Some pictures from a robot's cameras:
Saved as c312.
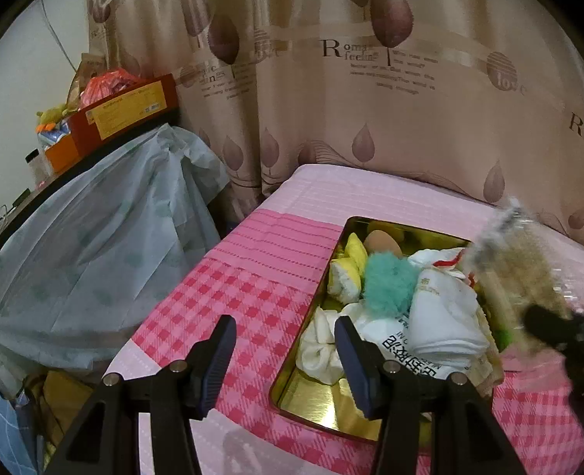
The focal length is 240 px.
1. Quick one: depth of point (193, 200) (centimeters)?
Roughly 75.0 cm.
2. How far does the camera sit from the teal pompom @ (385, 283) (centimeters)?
Roughly 19.8 cm.
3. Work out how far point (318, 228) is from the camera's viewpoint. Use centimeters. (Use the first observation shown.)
Roughly 36.2 cm.
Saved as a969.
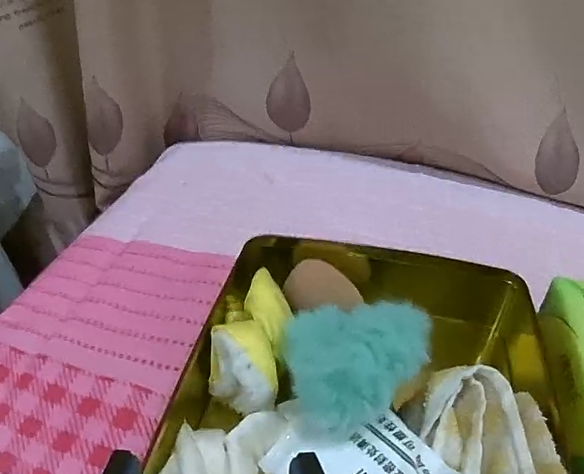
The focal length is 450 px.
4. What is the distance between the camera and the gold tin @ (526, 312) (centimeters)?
Roughly 23.6 cm.
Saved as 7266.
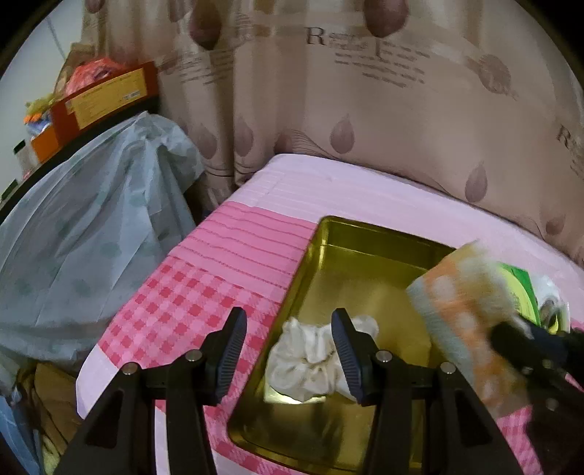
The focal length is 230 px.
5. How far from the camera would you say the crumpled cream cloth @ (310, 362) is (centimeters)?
Roughly 15.3 cm.
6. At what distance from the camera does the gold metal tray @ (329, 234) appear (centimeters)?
Roughly 26.0 cm.
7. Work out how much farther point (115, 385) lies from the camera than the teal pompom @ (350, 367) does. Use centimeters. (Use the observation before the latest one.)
Roughly 8.0 cm.
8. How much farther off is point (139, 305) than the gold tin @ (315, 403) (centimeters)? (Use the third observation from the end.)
Roughly 41.5 cm.
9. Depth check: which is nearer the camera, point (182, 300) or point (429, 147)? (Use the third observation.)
Point (182, 300).
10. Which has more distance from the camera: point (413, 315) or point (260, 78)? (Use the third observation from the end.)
Point (260, 78).
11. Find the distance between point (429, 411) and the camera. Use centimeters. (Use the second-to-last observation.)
Roughly 18.0 cm.
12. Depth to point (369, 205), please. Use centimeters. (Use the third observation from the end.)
Roughly 39.7 cm.
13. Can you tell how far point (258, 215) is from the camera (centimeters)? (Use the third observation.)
Roughly 33.2 cm.
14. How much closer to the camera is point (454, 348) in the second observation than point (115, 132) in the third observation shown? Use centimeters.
15.2 cm.
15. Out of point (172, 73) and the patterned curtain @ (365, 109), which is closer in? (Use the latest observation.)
The patterned curtain @ (365, 109).
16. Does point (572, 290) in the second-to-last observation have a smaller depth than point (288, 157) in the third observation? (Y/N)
Y.
